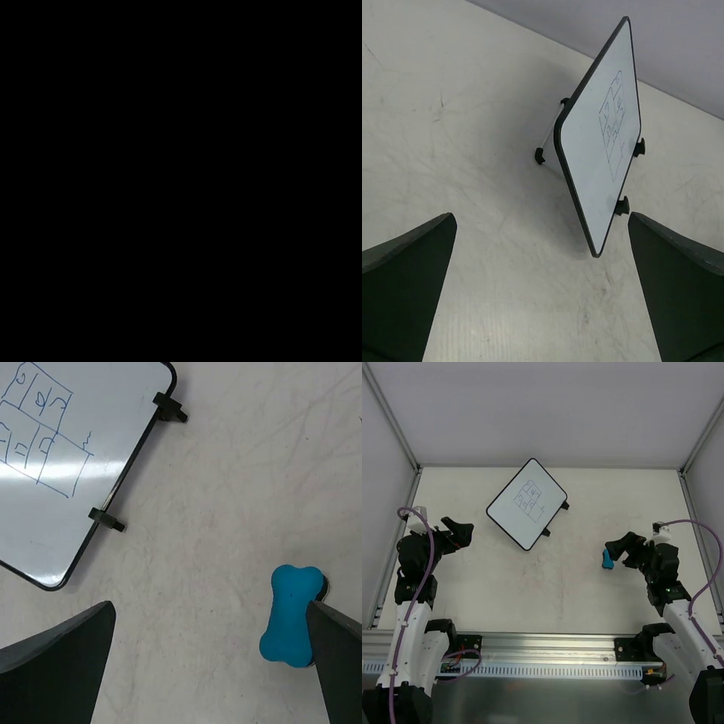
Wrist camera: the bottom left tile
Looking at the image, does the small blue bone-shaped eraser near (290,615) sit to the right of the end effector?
Yes
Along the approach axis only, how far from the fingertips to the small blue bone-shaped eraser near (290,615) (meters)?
0.044
